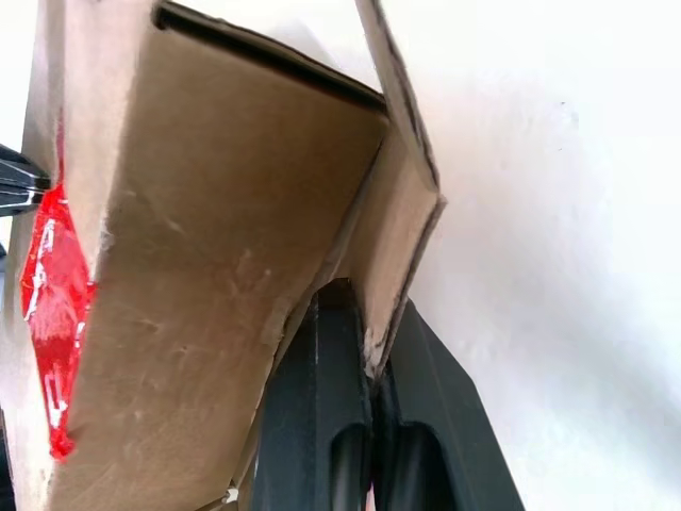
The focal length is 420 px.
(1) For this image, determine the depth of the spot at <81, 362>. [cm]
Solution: 7.9
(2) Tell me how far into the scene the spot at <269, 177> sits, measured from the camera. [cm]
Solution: 7.4
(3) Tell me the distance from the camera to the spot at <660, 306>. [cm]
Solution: 8.2
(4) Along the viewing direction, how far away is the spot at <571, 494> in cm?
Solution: 9.4
